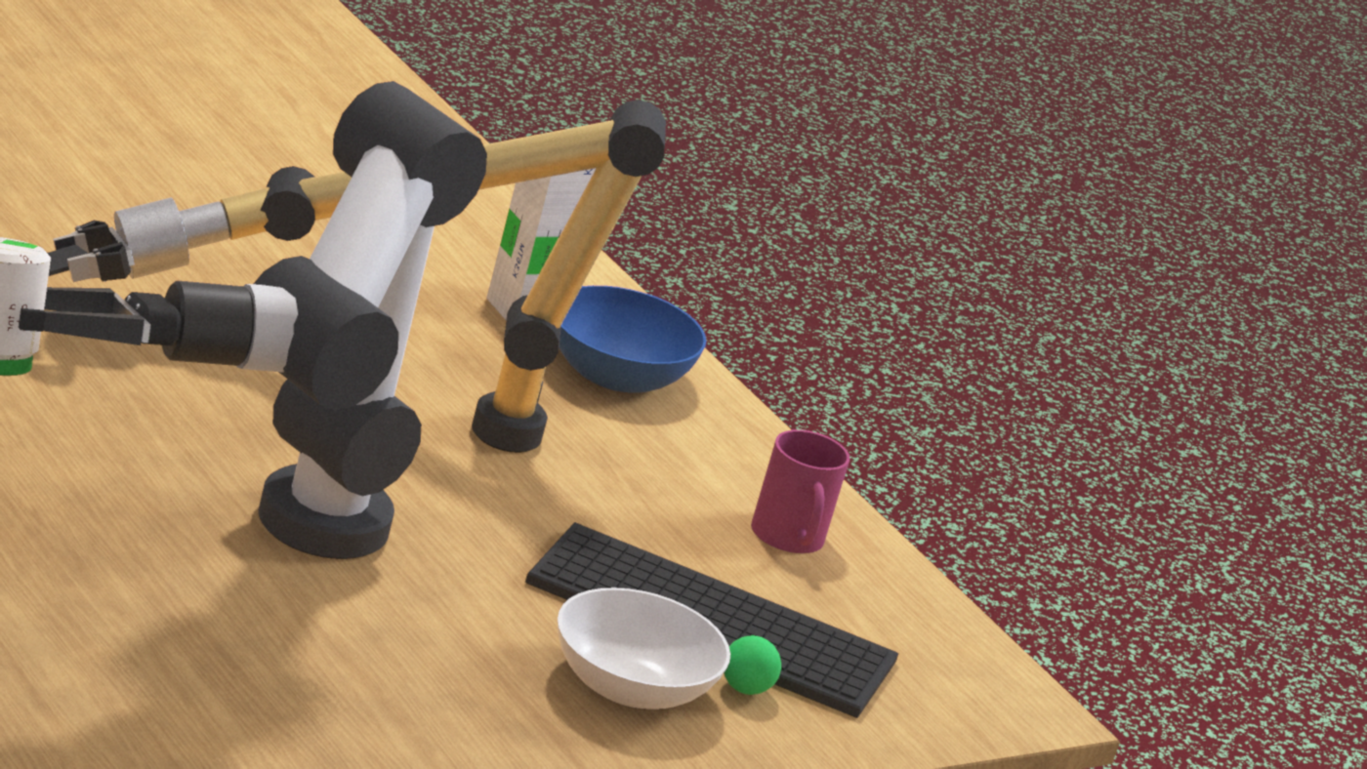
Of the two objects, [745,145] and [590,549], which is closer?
[590,549]

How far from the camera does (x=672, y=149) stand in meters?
7.26

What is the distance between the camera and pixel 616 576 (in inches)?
157.39

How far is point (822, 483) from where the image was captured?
4.13m

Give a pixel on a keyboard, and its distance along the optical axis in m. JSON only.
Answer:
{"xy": [734, 611], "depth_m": 3.994}

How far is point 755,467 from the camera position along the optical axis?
4308 mm

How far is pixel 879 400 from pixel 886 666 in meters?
2.62

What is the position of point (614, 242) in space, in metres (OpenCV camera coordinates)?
(-0.118, -0.243, 6.860)

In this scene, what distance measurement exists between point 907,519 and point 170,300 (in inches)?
109.90

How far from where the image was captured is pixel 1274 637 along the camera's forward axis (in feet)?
20.33

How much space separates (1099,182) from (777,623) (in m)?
3.74

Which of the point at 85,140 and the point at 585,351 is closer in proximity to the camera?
the point at 585,351

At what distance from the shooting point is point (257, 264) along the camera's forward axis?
4439 mm

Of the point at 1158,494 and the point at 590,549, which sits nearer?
the point at 590,549

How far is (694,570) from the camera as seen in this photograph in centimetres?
405.2

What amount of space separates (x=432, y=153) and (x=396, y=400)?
0.946 feet

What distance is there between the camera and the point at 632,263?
267.82 inches

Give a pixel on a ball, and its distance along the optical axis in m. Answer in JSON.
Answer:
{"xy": [753, 666], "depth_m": 3.859}

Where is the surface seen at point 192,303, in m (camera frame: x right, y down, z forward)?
(-0.434, -0.071, 3.551)
